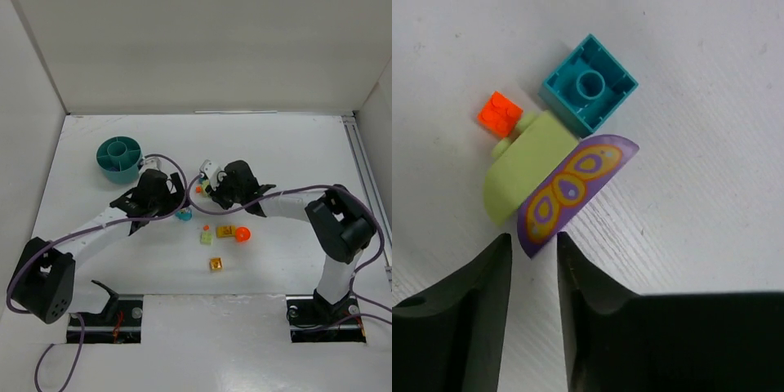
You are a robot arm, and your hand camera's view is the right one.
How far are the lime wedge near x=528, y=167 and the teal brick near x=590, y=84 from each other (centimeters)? 5.7 cm
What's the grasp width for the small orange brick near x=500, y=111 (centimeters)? 1.6 cm
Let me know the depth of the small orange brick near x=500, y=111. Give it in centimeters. 14.8 cm
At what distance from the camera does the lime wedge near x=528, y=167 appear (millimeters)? 126 mm
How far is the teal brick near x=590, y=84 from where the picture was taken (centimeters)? 15.3 cm
